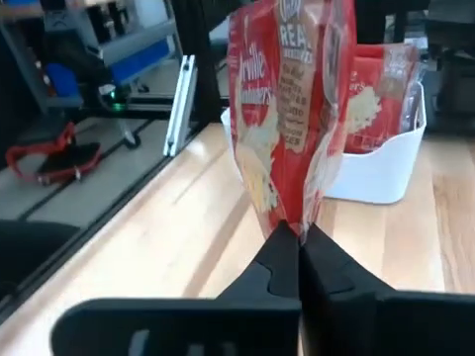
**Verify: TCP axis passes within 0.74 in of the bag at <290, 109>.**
No.

